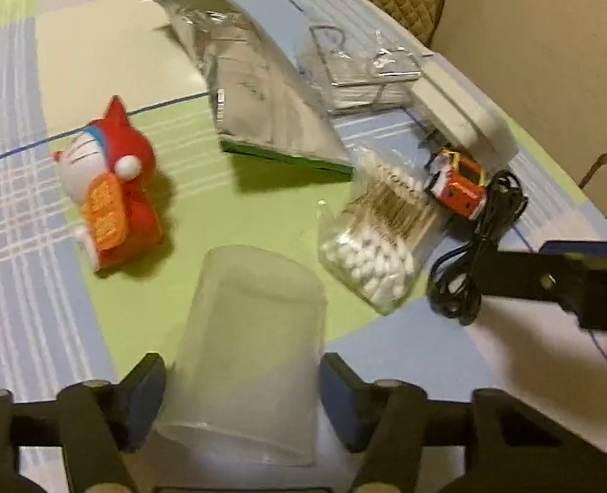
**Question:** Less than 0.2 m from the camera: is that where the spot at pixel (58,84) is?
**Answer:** No

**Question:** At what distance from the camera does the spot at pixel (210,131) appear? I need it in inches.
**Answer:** 10.2

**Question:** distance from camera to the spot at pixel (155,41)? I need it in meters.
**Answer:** 0.307

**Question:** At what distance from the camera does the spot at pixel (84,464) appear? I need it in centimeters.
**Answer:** 6.3

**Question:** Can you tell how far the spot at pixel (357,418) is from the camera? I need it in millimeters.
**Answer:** 103

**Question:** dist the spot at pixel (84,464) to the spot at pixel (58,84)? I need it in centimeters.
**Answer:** 27.9

